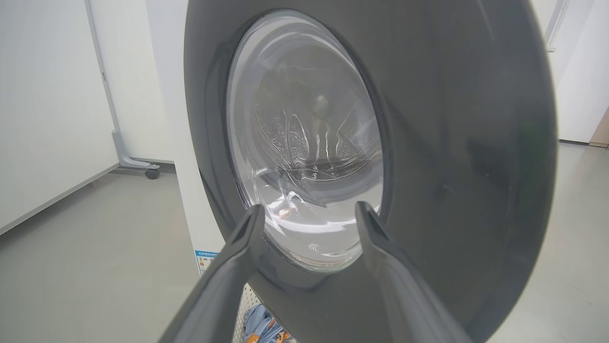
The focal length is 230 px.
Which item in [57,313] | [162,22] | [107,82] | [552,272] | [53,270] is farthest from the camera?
[107,82]

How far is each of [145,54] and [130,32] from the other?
3.58 inches

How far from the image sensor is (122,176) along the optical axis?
110.2 centimetres

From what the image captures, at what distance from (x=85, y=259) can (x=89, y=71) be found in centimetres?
72.3

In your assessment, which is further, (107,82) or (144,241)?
(107,82)

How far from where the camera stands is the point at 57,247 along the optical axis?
0.684 meters

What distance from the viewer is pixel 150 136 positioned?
3.405 feet

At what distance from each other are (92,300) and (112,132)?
2.552ft

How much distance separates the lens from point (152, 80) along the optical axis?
92.0cm

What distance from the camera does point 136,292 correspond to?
590 mm

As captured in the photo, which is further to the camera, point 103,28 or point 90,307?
point 103,28

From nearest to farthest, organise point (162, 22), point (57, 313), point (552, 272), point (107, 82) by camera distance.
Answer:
point (162, 22), point (57, 313), point (552, 272), point (107, 82)

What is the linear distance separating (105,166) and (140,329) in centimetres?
83.0

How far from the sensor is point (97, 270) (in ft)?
2.075

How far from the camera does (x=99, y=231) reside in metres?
0.764

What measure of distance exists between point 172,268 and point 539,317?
1052 mm

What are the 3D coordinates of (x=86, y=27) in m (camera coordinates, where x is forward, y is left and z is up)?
(0.815, 0.834, 0.585)

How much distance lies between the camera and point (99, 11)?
81.4 cm

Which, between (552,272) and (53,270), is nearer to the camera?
(53,270)

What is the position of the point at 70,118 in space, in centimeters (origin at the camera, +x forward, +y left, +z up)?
(82.2, 88.5, 23.8)

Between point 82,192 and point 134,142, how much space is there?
299mm

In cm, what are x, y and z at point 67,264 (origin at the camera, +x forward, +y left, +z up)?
(63.6, 69.8, -24.1)

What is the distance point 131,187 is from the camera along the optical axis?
3.371ft
